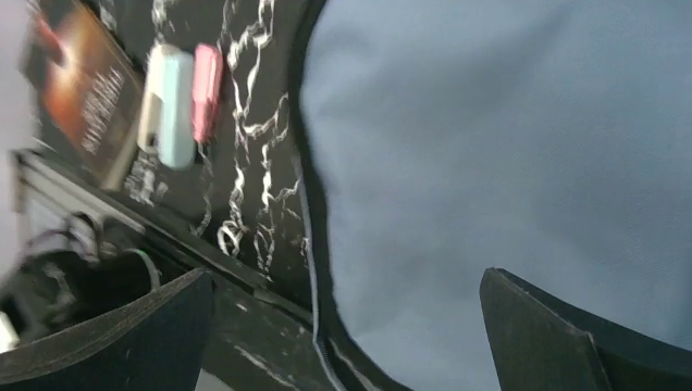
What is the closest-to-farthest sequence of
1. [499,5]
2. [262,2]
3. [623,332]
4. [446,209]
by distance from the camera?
[623,332]
[499,5]
[446,209]
[262,2]

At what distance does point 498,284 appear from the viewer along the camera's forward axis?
13.1 centimetres

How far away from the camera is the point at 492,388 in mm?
263

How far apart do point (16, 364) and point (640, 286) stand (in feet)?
0.727

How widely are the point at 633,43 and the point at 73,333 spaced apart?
0.203 meters

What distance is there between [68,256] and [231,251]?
0.155 meters

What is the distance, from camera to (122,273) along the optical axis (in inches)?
19.12

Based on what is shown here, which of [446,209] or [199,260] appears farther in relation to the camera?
[199,260]

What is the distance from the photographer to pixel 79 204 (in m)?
0.602

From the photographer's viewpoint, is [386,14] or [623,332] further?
[386,14]

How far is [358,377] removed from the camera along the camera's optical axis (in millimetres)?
284

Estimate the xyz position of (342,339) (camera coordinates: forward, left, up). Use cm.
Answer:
(28.4, 0.2, -8.8)

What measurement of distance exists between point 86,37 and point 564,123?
50.7 cm

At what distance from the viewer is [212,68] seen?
0.414m

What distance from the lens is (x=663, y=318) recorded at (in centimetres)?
19.7

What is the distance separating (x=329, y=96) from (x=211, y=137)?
24.6 cm

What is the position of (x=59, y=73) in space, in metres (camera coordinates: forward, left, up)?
(0.558, 0.334, 0.142)

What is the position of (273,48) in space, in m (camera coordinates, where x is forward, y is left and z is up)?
(0.384, 0.058, 0.118)

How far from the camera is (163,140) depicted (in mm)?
444

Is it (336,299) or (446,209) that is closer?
(446,209)

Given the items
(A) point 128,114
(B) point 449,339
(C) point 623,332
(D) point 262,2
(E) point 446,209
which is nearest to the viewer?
(C) point 623,332

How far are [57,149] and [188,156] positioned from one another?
0.888 ft

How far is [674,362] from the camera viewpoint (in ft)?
0.231
